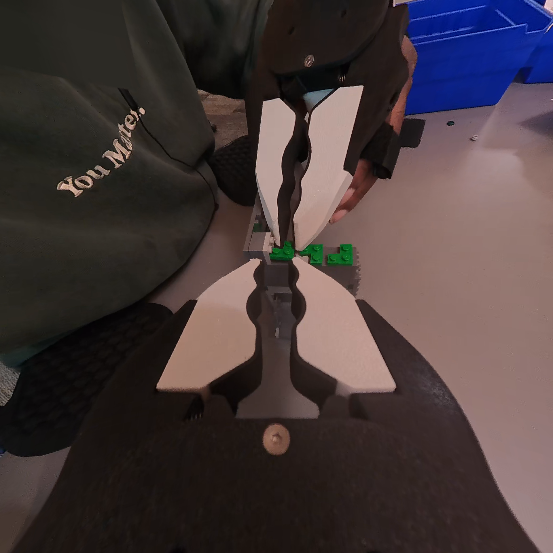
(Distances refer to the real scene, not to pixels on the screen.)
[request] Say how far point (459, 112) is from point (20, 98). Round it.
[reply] They're about 0.58 m apart.
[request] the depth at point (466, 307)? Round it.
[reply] The depth is 0.23 m.
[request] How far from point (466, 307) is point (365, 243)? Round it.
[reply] Best guess: 0.12 m.
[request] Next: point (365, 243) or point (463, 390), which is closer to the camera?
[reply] Point (463, 390), I think.
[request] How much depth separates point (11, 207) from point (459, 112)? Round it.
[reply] by 0.22 m
